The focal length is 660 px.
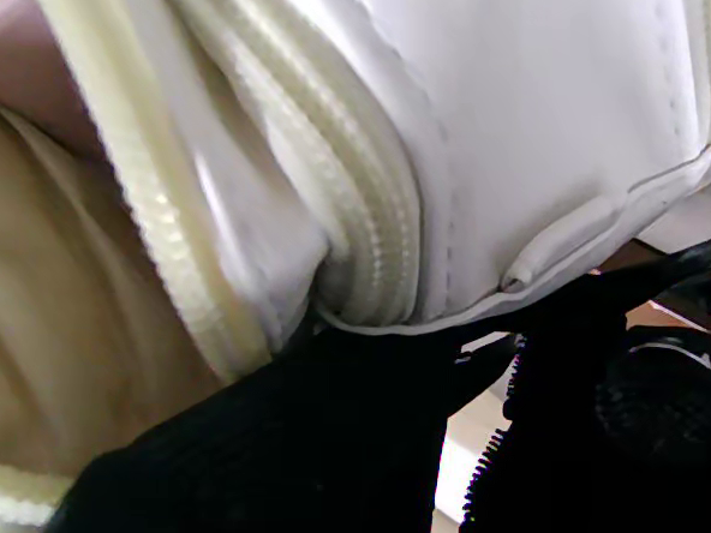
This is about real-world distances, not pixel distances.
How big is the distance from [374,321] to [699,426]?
0.155 ft

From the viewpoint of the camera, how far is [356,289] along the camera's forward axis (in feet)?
0.261

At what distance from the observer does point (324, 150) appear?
6.8cm

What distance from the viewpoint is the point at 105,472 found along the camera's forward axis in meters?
0.065

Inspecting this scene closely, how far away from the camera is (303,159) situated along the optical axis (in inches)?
2.71

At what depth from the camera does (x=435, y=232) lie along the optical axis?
79 millimetres

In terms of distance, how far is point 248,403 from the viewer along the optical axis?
70mm

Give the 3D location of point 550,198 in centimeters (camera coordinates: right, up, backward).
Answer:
(2.4, 0.8, -7.9)

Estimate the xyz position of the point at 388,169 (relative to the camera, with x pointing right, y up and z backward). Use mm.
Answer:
(4, 10, -71)

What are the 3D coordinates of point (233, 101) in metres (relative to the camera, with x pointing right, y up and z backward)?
(-0.012, 0.016, -0.068)

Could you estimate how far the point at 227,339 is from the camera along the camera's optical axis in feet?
0.244

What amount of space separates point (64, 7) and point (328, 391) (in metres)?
0.044

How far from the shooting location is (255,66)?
0.065 meters

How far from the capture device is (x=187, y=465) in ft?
0.213
